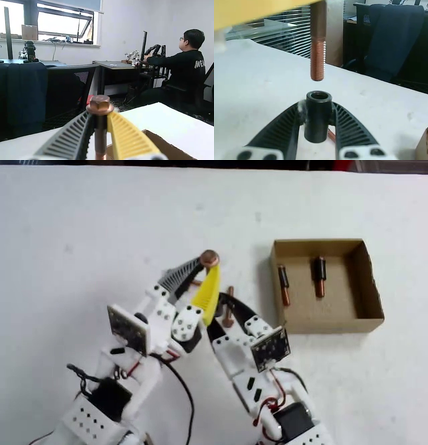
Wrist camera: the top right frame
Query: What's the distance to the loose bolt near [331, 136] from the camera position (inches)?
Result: 10.4 inches.
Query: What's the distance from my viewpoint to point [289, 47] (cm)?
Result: 109.6 centimetres.
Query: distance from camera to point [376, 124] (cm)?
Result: 30.2 centimetres.
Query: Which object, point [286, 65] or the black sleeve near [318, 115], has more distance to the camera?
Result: Point [286, 65].
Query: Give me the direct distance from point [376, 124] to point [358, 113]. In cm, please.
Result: 4.1 centimetres.
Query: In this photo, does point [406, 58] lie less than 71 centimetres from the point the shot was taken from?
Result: Yes.
